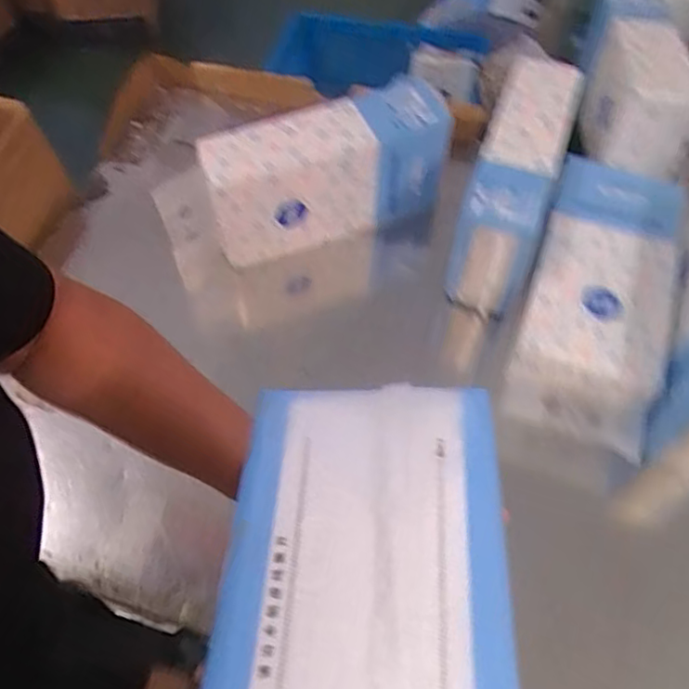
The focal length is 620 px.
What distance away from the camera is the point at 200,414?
16.73 inches

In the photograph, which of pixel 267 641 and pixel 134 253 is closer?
pixel 267 641

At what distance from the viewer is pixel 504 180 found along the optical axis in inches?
28.70

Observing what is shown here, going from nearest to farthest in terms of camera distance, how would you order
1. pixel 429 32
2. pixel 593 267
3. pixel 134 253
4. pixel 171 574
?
1. pixel 171 574
2. pixel 593 267
3. pixel 134 253
4. pixel 429 32

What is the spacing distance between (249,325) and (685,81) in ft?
2.16

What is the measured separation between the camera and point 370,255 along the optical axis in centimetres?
91.0

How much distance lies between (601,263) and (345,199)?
1.082 feet

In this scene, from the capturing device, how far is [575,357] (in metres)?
0.69

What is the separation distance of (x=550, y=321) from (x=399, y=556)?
57.6cm

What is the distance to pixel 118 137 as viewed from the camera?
0.98 meters

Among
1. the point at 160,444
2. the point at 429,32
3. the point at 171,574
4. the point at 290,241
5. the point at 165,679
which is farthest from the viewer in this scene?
the point at 429,32

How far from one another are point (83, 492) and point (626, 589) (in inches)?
25.43

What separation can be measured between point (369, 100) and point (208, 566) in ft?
1.95

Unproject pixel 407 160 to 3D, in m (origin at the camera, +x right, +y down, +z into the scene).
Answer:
(0.081, -0.240, 0.803)

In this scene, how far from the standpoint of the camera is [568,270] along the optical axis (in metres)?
0.75

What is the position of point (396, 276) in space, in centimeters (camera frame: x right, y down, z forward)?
(7.6, -9.9, 90.0)

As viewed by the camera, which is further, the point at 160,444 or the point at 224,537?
the point at 224,537

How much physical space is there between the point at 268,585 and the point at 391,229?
2.502 ft

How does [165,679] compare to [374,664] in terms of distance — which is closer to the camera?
[374,664]

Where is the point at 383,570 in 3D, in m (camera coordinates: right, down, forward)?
(0.012, 0.067, 0.183)

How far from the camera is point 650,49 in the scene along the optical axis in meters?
0.80

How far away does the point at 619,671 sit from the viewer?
657mm

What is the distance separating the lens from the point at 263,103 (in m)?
0.99
